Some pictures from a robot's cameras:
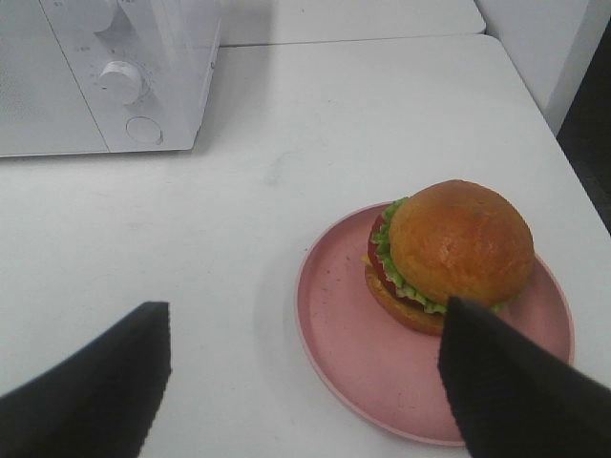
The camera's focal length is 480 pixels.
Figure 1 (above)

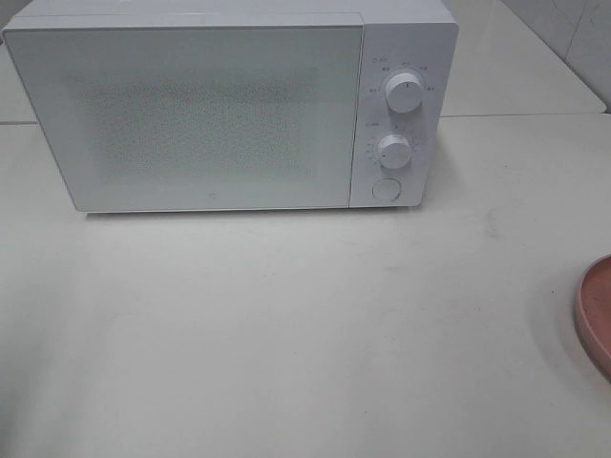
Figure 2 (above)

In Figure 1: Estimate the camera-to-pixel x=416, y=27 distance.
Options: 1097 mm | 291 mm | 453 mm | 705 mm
705 mm
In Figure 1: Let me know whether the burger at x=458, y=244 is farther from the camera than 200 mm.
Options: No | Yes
Yes
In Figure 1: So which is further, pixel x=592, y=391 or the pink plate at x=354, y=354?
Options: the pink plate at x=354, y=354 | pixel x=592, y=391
the pink plate at x=354, y=354
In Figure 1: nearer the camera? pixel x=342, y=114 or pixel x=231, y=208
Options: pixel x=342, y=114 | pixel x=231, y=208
pixel x=231, y=208
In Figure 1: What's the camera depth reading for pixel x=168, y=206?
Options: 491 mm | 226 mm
491 mm
